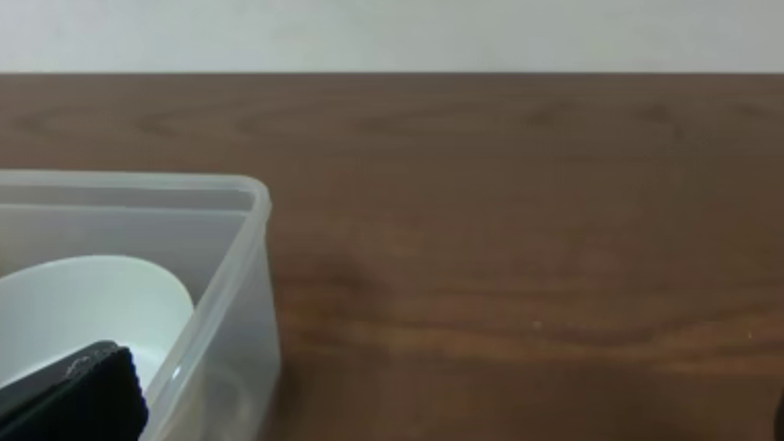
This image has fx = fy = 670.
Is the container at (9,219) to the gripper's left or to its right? left
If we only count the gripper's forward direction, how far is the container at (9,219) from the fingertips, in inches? roughly 7.3 in
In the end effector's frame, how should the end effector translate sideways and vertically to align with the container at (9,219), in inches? 7.7 in to the left / 2.9 in down
